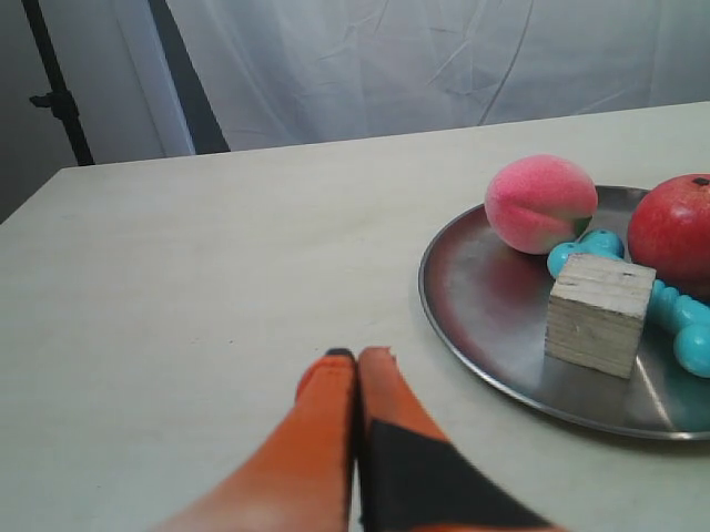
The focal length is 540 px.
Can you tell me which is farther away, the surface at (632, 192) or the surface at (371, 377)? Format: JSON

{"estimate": "surface at (632, 192)"}

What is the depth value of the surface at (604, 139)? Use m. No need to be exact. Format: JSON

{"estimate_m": 0.60}

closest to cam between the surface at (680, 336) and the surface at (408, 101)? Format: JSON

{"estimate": "surface at (680, 336)"}

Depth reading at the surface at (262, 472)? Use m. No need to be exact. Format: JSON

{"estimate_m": 0.07}

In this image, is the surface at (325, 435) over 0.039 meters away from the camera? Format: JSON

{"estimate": true}

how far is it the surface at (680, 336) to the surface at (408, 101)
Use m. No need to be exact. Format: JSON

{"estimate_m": 0.55}

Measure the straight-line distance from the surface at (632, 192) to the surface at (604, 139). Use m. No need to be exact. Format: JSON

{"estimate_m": 0.15}

